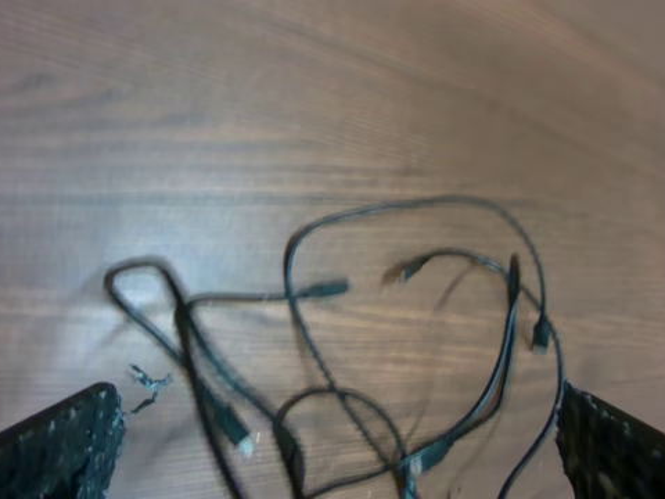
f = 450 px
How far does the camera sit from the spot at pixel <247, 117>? Approximately 312 mm
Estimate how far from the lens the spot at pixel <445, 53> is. Approximately 428 mm
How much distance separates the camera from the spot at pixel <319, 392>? Approximately 309 mm
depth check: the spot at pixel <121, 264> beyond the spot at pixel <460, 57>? No
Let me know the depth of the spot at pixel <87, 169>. Approximately 257 mm
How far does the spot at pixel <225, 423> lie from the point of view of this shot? Approximately 274 mm
